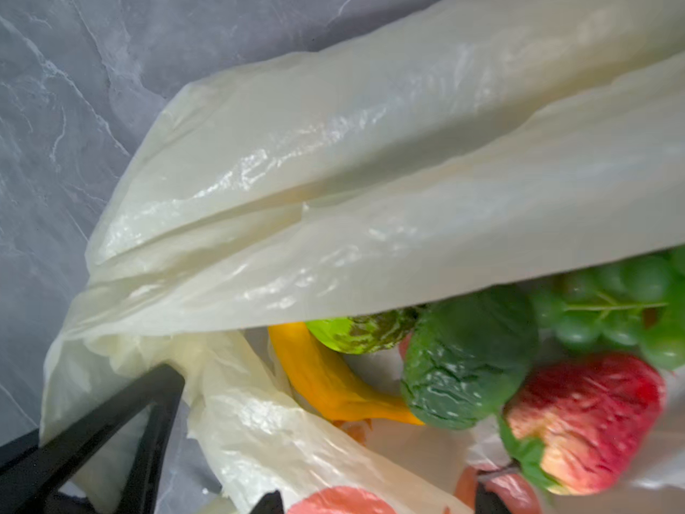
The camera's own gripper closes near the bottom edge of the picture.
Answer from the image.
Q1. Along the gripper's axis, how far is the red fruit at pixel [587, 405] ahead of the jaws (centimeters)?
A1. 5.2 cm

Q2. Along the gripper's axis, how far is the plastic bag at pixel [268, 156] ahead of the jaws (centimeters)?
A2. 6.9 cm

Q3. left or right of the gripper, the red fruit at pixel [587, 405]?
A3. Right

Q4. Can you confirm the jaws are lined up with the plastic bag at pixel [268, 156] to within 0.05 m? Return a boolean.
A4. False

